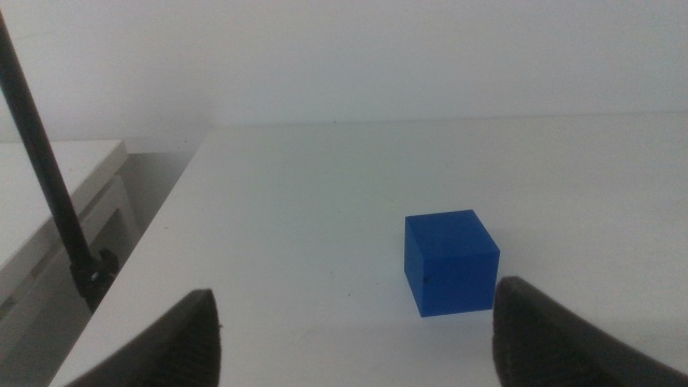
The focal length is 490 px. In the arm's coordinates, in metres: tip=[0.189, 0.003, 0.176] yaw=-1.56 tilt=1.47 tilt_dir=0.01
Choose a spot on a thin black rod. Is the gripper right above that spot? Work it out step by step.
Thin black rod: at (13, 81)
Where the gripper would land: below the image
Offset right in the image ≈ -0.268 m
Offset up in the image ≈ 0.303 m
Image right, in the arm's axes = (cos(yaw), sin(yaw)) = (cos(-1.56), sin(-1.56)) = (0.011, -1.000)
Image up, in the arm's axes = (-sin(yaw), cos(yaw)) = (1.000, 0.011)
Move = offset right * image right + offset up * image up = -0.268 * (0.011, -1.000) + 0.303 * (1.000, 0.011) = (0.300, 0.271) m
Goal = tip + move = (0.189, 0.003) + (0.300, 0.271) = (0.489, 0.274) m
Distance to move = sqrt(0.300^2 + 0.271^2) = 0.404 m
Lined up (within 0.02 m)? 0.404 >= 0.02, so no
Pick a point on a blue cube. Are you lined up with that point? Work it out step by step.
Blue cube: at (449, 248)
Where the gripper would land: below the image
Offset right in the image ≈ 0.061 m
Offset up in the image ≈ 0.166 m
Image right, in the arm's axes = (cos(yaw), sin(yaw)) = (cos(-1.56), sin(-1.56)) = (0.011, -1.000)
Image up, in the arm's axes = (-sin(yaw), cos(yaw)) = (1.000, 0.011)
Move = offset right * image right + offset up * image up = 0.061 * (0.011, -1.000) + 0.166 * (1.000, 0.011) = (0.167, -0.059) m
Goal = tip + move = (0.189, 0.003) + (0.167, -0.059) = (0.356, -0.056) m
Distance to move = sqrt(0.167^2 + (-0.059)^2) = 0.177 m
Lined up (within 0.02 m)? 0.177 >= 0.02, so no
